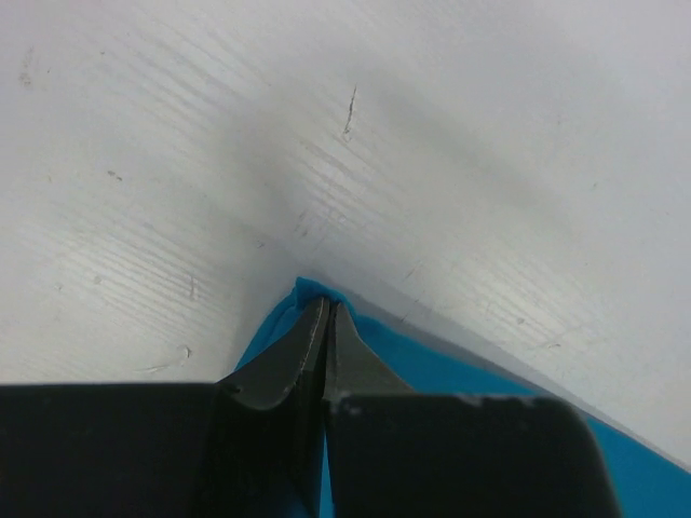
depth separation the spot at (x=417, y=451) to the spot at (x=80, y=286) (mm) = 130
the spot at (x=501, y=213)–the spot at (x=391, y=463) distance (mm) = 169
range the spot at (x=80, y=286) to the spot at (x=334, y=254) (mm) = 98
line length the spot at (x=629, y=199) to the spot at (x=675, y=384) (mm) = 115
further back: the spot at (x=334, y=254) or the spot at (x=675, y=384) = spot at (x=675, y=384)
the spot at (x=629, y=199) depth from viewpoint (mm) = 191
nearer item, the spot at (x=501, y=213) vs the spot at (x=391, y=463) = spot at (x=391, y=463)
